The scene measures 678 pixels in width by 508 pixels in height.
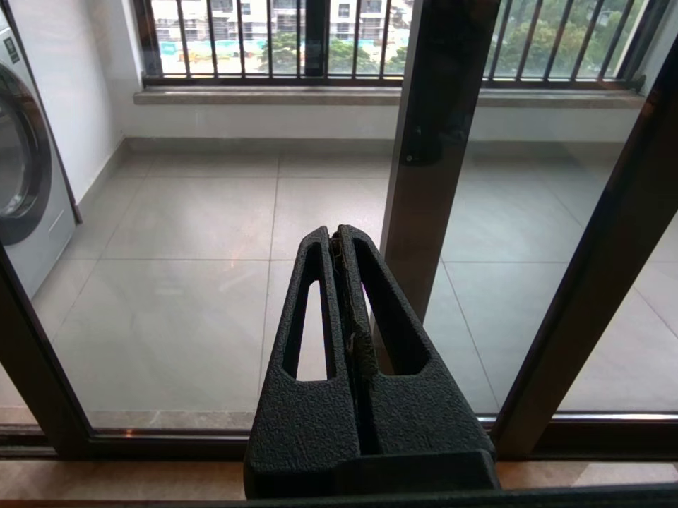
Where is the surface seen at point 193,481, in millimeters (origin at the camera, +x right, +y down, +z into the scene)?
(-320, 494, 945)

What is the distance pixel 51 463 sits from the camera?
94.0 cm

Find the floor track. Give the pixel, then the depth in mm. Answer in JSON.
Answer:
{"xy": [0, 453], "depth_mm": 935}

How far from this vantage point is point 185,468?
0.961 meters

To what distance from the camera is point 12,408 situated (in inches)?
41.25

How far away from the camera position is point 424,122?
517mm

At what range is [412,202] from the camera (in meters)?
0.587

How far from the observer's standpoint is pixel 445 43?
1.519ft

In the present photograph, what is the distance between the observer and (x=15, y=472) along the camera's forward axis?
2.987 feet

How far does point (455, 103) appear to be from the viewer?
0.501 meters

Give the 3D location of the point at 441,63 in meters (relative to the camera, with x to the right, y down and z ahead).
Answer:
(0.103, -0.197, 0.475)

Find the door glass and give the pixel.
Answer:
(183, 296)
